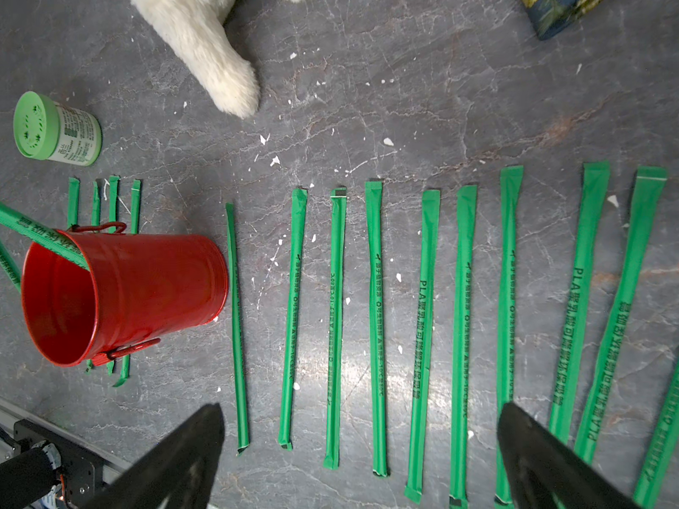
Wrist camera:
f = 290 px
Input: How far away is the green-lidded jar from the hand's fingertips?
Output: approximately 443 mm
